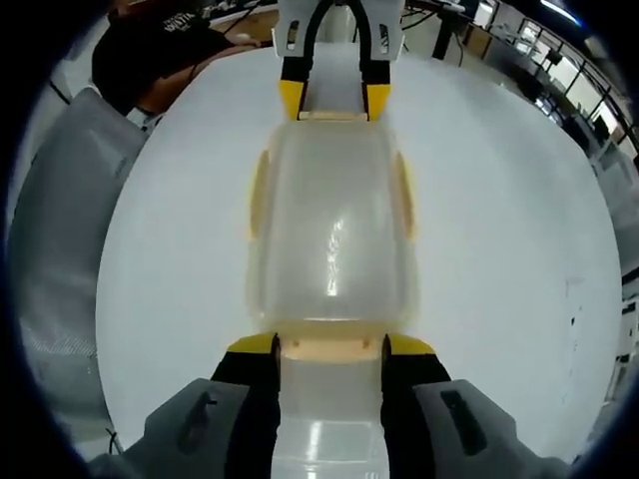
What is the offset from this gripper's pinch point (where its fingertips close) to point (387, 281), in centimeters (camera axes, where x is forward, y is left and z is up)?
(0.1, -2.7, 3.1)

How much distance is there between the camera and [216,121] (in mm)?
191

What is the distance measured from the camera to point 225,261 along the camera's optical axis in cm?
14.0

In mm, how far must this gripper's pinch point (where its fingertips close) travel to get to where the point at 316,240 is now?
60

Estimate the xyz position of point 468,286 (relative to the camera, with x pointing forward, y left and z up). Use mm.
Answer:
(132, -107, -33)

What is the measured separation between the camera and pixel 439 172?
0.16 m

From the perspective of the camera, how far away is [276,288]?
5.06 inches

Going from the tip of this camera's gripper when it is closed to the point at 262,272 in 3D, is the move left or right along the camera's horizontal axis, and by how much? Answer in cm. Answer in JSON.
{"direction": "left", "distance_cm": 5.4}

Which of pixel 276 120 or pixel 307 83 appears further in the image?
pixel 276 120

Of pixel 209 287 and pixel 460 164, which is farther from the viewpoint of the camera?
pixel 460 164

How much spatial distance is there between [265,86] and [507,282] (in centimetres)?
34.6

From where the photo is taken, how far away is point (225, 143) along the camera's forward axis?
0.581 ft

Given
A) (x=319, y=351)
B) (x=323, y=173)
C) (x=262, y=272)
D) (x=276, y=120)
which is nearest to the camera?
(x=319, y=351)

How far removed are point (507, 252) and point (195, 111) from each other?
0.40 m

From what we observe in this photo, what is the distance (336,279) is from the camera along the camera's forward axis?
0.13 m

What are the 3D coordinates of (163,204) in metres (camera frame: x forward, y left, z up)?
(0.157, 0.159, 0.038)

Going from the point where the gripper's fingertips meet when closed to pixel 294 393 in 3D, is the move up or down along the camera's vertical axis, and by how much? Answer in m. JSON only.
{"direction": "down", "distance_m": 0.043}

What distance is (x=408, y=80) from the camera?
218mm

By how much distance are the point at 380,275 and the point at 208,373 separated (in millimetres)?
142

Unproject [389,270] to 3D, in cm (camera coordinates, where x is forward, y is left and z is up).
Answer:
(13.1, -4.0, -1.8)

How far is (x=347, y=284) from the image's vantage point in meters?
0.13

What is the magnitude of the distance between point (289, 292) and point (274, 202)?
65 millimetres

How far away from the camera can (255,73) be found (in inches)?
8.99

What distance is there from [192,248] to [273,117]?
0.496 feet

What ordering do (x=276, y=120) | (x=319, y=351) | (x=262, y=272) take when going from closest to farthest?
(x=319, y=351)
(x=262, y=272)
(x=276, y=120)

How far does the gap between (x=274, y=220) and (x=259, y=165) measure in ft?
0.19
